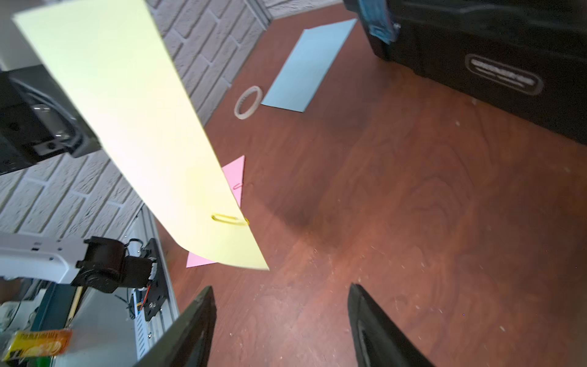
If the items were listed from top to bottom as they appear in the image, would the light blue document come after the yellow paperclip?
no
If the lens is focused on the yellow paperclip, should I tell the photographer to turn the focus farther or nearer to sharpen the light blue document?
farther
